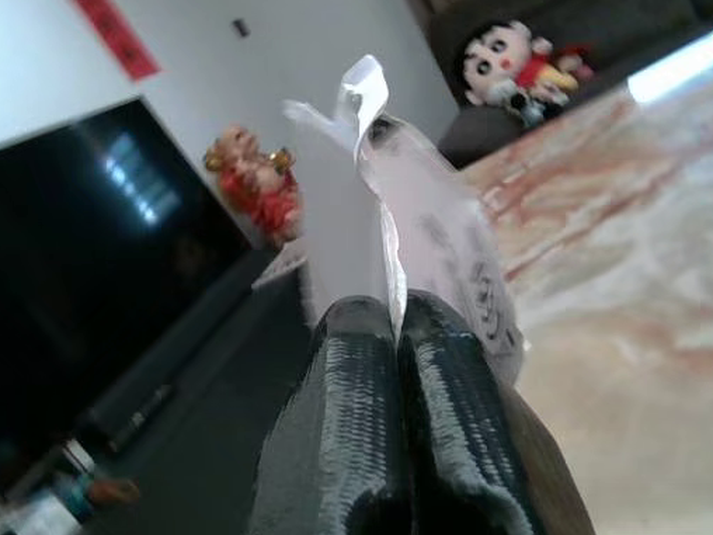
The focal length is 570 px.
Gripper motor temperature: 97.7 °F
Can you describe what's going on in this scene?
Two dark, textured gripper fingers are holding a crumpled, whitish piece of thin material with some dark printing on it. Behind it is a tilted view of a room with a large dark screen, a red-and-gold figure, a glossy marble-patterned surface, and a cartoon-like doll on a dark seat. The background is somewhat blurry.
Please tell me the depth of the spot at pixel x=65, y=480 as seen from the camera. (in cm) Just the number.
97.0
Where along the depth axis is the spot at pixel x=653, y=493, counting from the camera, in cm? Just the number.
22.0
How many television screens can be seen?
Just one
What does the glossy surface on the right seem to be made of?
Marble, or something patterned like it
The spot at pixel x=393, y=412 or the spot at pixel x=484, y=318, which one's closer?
spot at pixel x=393, y=412
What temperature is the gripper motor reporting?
97.7 °F
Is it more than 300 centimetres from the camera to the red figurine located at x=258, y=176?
No
